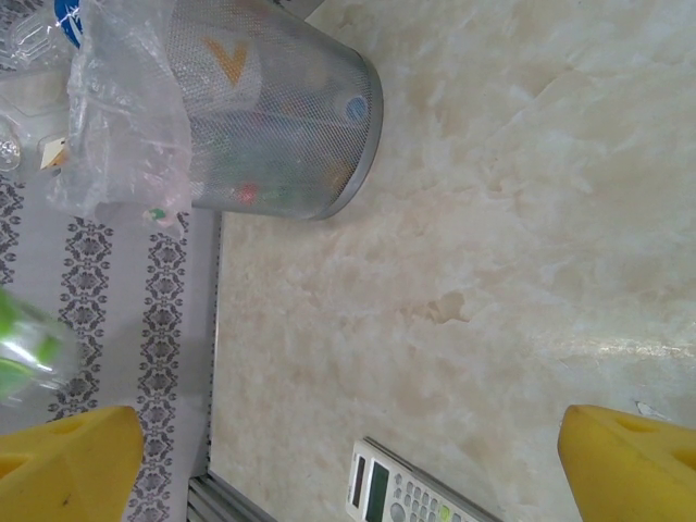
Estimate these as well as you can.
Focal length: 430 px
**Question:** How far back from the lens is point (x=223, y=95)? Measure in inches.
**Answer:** I'd estimate 13.9 in.

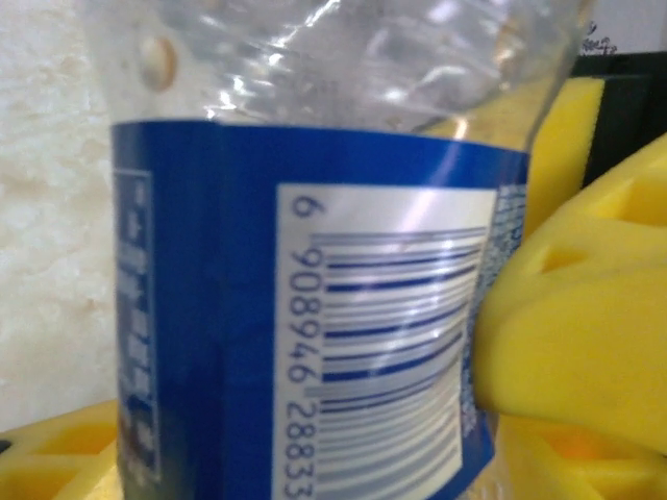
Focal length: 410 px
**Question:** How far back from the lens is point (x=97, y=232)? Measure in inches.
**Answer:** I'd estimate 15.3 in.

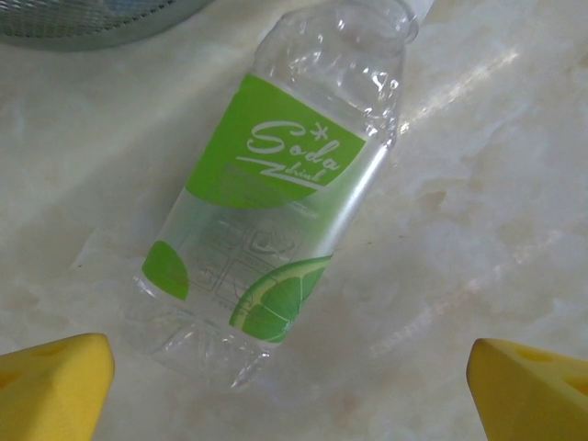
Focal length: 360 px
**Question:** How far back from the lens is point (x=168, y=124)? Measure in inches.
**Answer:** I'd estimate 6.4 in.

